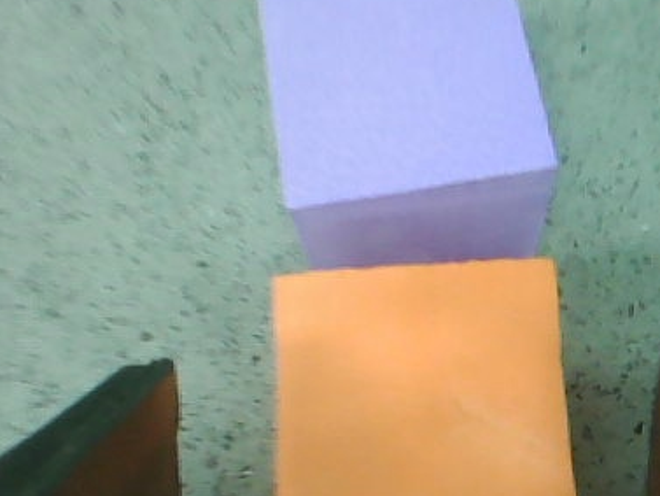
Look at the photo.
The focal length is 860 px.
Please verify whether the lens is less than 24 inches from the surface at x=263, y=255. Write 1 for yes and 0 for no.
1
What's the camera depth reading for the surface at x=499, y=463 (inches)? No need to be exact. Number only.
6
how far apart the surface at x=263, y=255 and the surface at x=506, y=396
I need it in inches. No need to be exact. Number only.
4
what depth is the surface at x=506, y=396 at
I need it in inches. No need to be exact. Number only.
7
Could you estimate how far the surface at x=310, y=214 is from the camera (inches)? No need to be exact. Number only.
8
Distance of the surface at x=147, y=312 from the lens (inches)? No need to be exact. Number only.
10
